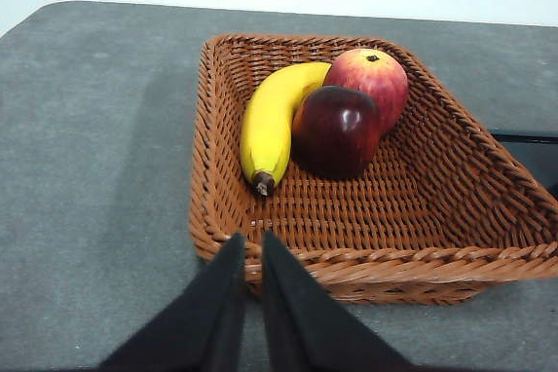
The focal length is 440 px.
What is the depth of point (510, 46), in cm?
65.5
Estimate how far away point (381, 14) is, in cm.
74.1
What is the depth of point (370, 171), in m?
0.34
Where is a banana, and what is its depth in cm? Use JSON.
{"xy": [278, 96], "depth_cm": 35.1}
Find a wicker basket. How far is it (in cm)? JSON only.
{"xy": [446, 220], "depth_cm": 29.2}
